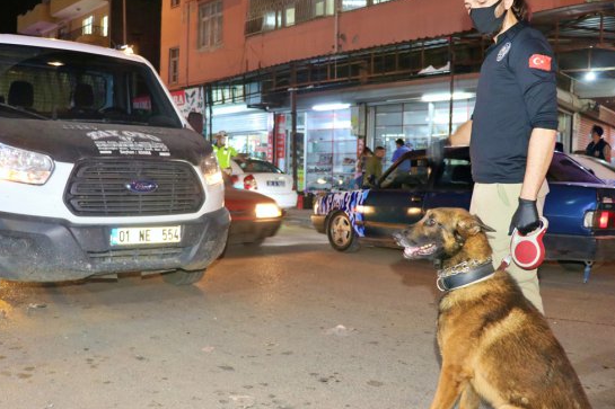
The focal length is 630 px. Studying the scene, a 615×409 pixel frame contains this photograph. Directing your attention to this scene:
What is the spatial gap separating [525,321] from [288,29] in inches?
731

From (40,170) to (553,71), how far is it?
3.53 metres

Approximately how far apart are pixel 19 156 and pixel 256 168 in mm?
10079

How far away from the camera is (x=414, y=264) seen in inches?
320

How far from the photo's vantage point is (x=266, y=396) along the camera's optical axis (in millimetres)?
3508

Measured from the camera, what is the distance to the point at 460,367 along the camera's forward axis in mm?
2727

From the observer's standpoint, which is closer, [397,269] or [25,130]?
[25,130]

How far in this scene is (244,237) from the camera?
8279 mm

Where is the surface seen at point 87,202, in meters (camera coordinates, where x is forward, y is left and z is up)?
(4.67, 1.66, 0.02)

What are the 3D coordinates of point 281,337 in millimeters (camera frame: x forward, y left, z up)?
(4686, 195, -1000)

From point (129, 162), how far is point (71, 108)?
1.35 m

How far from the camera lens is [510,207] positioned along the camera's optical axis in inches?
126

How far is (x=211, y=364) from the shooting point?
4020 millimetres

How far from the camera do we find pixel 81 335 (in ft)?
15.1

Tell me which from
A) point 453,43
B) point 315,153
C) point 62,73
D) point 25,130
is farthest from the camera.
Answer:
point 315,153

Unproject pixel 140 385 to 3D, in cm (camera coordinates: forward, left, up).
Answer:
(360, 97, -106)

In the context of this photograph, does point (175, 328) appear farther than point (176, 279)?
No

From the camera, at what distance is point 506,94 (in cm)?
317

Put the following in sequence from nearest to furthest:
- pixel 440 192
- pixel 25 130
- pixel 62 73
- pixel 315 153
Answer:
pixel 25 130 → pixel 62 73 → pixel 440 192 → pixel 315 153

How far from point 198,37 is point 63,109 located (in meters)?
20.0

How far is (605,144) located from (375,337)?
863 cm

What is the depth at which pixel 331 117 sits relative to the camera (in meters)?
19.5

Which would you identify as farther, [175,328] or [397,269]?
[397,269]
